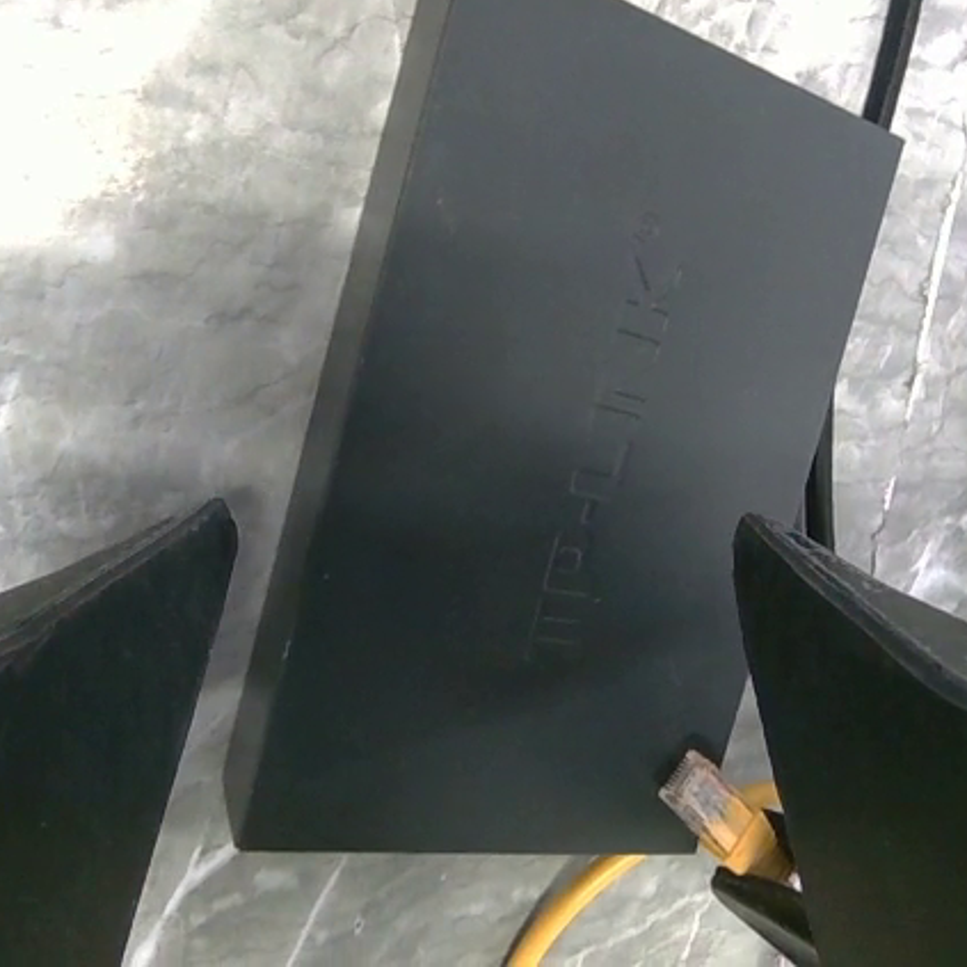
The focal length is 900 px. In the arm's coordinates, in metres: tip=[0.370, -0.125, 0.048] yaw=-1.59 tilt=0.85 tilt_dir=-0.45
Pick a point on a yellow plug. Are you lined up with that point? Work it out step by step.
Yellow plug: pixel (723, 817)
Going straight down, the gripper lands at: (459, 519)
Gap right in the image ≈ 0.057 m
Gap up in the image ≈ -0.067 m
Image right, in the arm's axes = (cos(yaw), sin(yaw)) = (cos(-1.59), sin(-1.59)) = (-0.019, -1.000)
Image up, in the arm's axes = (-sin(yaw), cos(yaw)) = (1.000, -0.019)
Move = gap right * image right + gap up * image up = 0.057 * (-0.019, -1.000) + (-0.067) * (1.000, -0.019) = (-0.068, -0.056) m
New position = tip + move = (0.370, -0.125) + (-0.068, -0.056) = (0.302, -0.181) m
Distance to move = sqrt((-0.068)^2 + (-0.056)^2) = 0.088 m
Lined up (within 0.02 m)? 0.088 >= 0.02, so no
